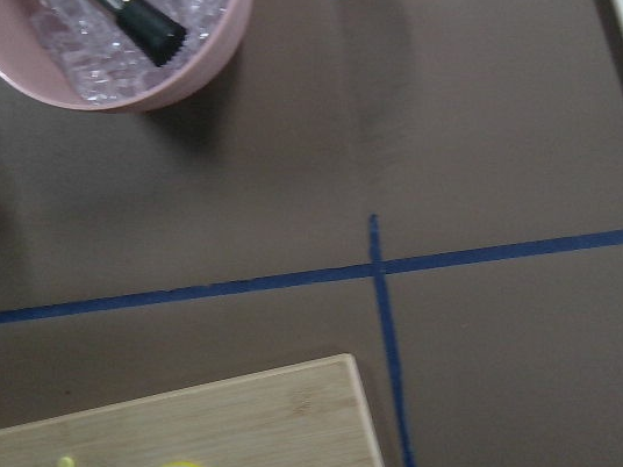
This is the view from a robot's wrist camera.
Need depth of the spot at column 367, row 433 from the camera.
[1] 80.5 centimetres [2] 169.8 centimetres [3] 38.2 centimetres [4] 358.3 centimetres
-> 3
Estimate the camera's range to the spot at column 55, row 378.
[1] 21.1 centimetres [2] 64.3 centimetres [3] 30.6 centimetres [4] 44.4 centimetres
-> 4
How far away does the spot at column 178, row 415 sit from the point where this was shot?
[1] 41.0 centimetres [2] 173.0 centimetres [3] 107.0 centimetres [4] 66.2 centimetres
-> 1
